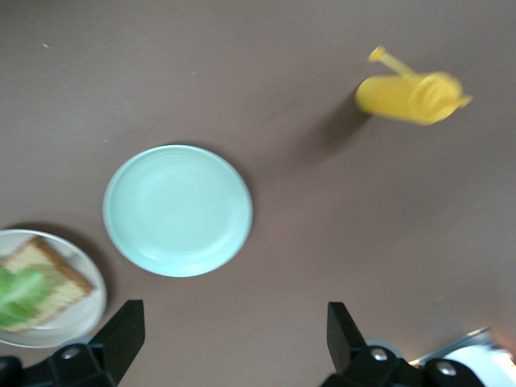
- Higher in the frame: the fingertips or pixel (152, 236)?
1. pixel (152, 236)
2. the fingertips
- 1
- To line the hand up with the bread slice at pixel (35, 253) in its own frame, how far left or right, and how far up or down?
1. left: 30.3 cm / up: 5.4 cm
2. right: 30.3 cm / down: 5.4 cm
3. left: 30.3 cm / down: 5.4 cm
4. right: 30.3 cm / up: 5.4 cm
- 3
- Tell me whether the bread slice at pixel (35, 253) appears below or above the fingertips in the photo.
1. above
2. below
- 1
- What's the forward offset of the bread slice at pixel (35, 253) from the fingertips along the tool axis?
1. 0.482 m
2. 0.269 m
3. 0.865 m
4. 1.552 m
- 2
